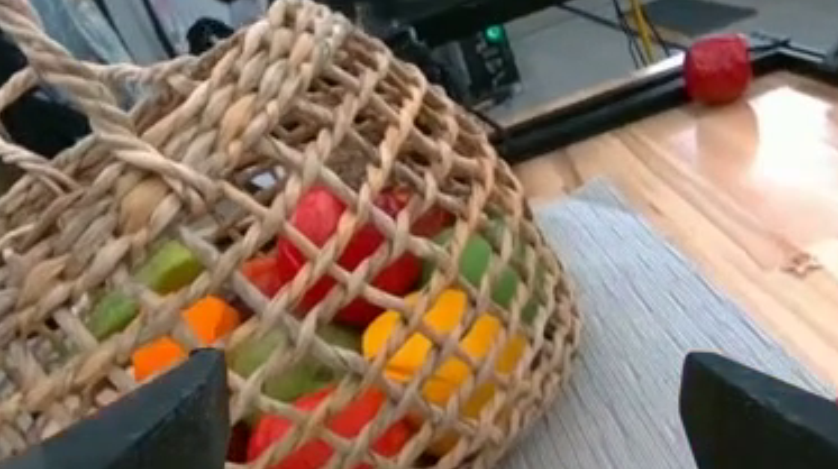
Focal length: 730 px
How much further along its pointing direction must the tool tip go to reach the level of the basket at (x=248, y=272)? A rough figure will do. The basket at (x=248, y=272) is 6 in ahead.
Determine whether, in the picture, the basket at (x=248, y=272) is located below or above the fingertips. In the picture, the basket at (x=248, y=272) is above the fingertips.
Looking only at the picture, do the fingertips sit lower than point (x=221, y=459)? No.
